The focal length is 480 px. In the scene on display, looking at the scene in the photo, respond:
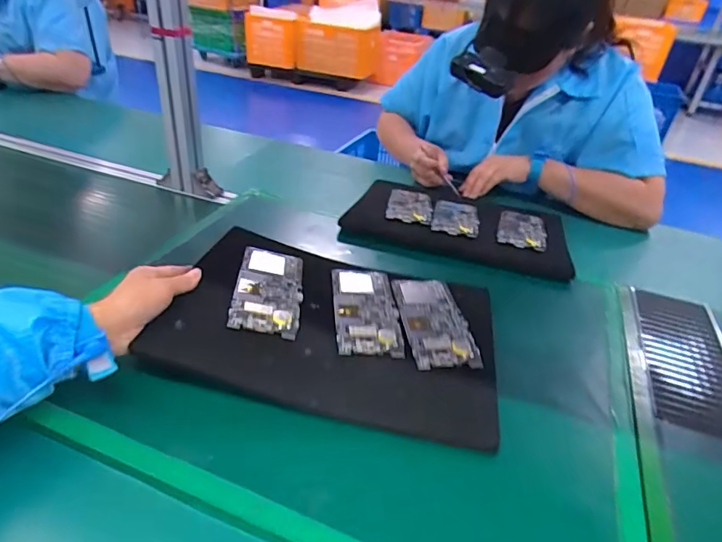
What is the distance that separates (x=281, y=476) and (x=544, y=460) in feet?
0.743

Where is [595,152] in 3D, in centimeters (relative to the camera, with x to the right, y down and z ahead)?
(43.1, -21.7, 88.9)

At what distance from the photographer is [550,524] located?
1.230 feet

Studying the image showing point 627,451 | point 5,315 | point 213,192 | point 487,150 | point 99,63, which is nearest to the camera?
point 5,315

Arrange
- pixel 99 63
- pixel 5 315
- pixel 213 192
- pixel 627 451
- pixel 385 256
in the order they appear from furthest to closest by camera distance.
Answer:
pixel 99 63 > pixel 213 192 > pixel 385 256 > pixel 627 451 > pixel 5 315

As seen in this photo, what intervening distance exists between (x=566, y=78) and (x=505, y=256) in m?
0.412

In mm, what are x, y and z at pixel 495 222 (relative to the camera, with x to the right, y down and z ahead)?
(220, -79, 793)

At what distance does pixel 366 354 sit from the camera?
1.626ft

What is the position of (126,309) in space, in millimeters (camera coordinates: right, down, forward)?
(-207, 34, 428)

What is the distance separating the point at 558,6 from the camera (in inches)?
28.23

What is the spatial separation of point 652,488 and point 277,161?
35.13 inches

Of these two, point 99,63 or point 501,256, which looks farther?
point 99,63

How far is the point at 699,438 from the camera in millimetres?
476

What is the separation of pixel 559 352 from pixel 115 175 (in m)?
0.793

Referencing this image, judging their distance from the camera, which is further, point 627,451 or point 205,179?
point 205,179

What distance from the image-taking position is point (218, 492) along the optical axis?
385 mm

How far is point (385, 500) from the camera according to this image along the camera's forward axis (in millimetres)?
376

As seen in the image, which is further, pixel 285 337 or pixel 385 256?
pixel 385 256

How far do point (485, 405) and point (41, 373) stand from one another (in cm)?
39.0

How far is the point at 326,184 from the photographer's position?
3.637 feet

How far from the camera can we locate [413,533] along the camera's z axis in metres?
0.360

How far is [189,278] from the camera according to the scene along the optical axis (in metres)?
0.515

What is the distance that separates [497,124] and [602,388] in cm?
58.2
